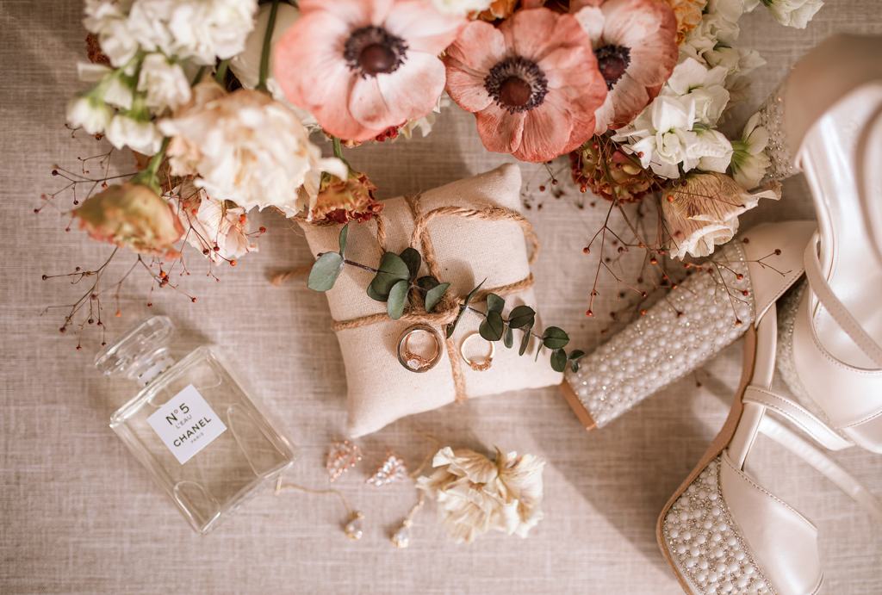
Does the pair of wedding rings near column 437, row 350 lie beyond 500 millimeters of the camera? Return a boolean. False
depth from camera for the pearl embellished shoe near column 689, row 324 377 millimeters
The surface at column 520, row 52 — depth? 284 millimeters
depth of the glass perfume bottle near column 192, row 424 382 millimeters
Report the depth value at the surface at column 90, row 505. 398 millimeters
